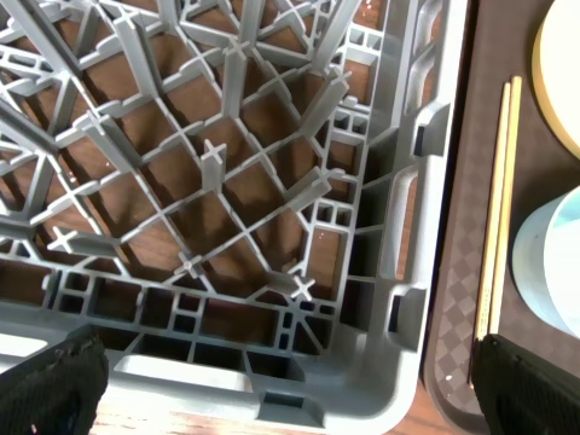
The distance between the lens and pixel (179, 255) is 25 centimetres.
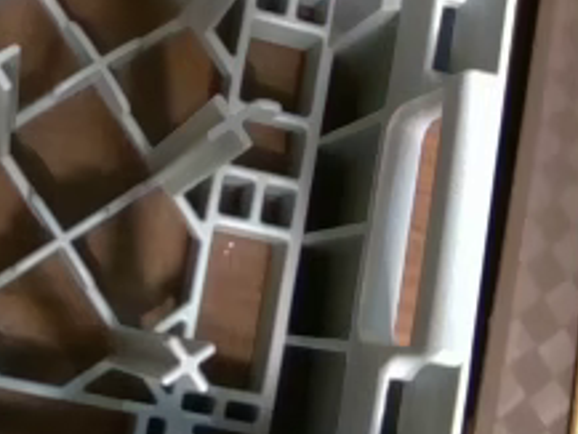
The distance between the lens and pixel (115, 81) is 26 centimetres.
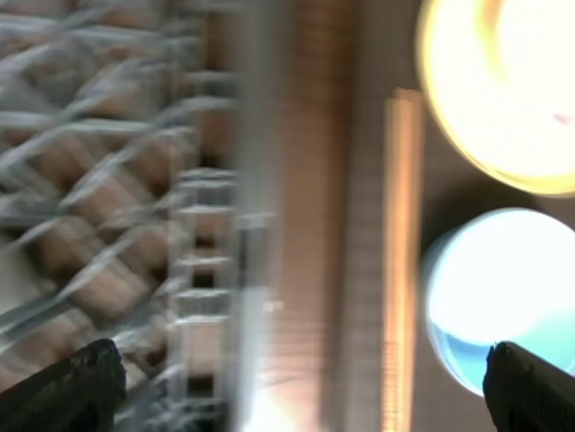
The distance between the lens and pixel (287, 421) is 28 centimetres.
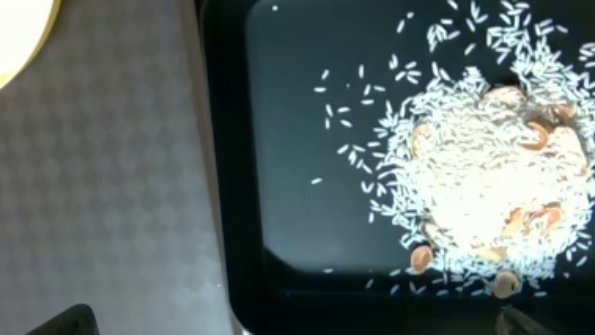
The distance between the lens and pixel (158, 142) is 29 centimetres.
